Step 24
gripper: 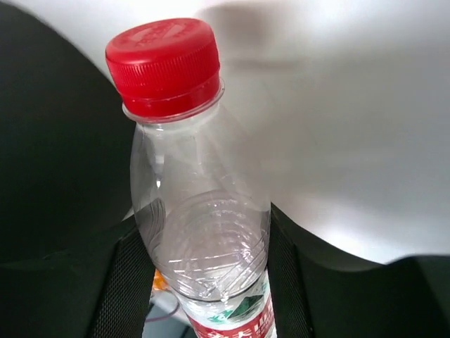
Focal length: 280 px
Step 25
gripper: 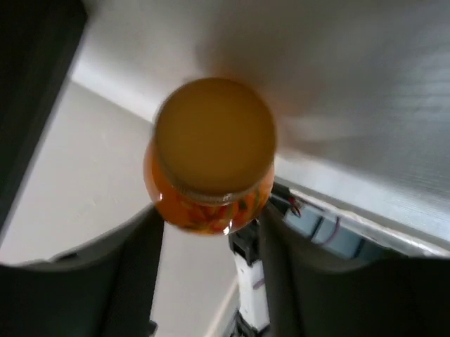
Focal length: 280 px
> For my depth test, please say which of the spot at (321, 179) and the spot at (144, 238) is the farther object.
spot at (321, 179)
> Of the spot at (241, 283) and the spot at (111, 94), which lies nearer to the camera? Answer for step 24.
spot at (241, 283)
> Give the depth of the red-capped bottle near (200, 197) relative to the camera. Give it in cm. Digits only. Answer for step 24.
9.3
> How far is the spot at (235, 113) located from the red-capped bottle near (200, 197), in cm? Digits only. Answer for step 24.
7.1
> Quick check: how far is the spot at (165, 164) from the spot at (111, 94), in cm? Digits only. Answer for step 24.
11.7
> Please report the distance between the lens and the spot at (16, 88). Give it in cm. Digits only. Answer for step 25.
8.5
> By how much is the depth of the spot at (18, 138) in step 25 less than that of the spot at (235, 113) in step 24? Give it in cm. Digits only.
5.1
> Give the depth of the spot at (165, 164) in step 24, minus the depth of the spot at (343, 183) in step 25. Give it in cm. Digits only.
-10.1
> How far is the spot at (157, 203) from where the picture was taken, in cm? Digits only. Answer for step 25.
12.2
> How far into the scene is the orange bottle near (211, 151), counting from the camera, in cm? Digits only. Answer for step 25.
9.3
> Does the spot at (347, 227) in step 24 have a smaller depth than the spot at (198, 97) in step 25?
no
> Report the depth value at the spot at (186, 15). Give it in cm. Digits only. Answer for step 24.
12.2
